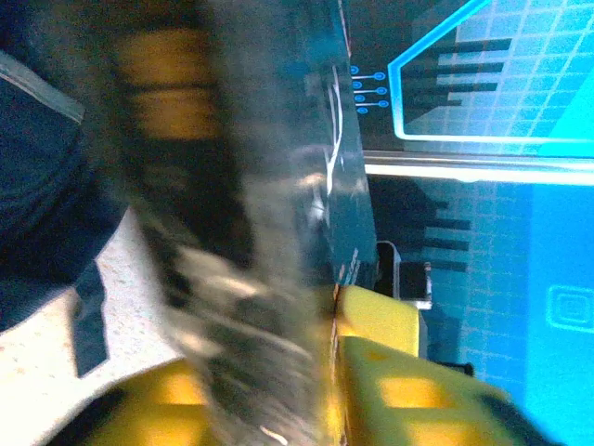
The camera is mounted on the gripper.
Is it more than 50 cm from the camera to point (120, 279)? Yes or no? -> No.
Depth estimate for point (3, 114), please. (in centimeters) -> 13.9 cm.
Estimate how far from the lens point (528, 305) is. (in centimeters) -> 66.5 cm.
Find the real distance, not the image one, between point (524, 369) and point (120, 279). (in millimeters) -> 690 mm.
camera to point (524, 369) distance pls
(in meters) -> 0.640 m.
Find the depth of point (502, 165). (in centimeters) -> 72.2 cm.
